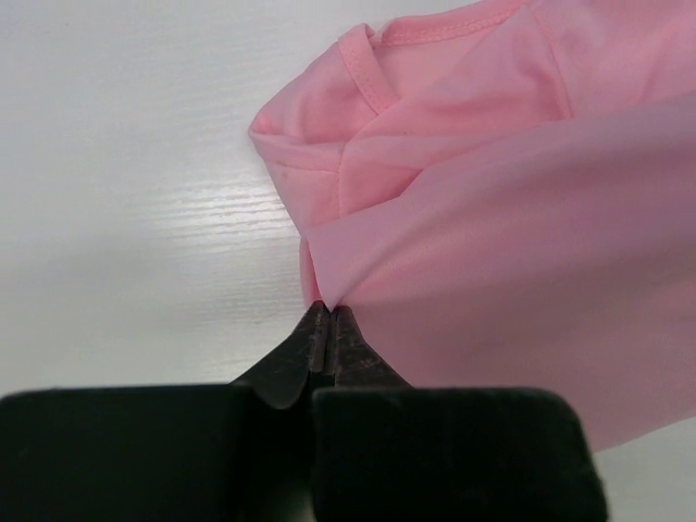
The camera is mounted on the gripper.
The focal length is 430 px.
* **the spot at (613,269) to the spot at (606,136) dist (centimeters):** 5.3
* **which nearer the spot at (138,26) vs the spot at (606,136):** spot at (606,136)
* **the spot at (250,117) / the spot at (225,314) distance (centimeters):** 10.4
* **distant one of the spot at (247,24), the spot at (613,269):** spot at (247,24)
* **dist the spot at (247,24) to the spot at (628,129) (centimeters):** 18.0
* **depth at the spot at (250,117) (centimeters):** 21.7
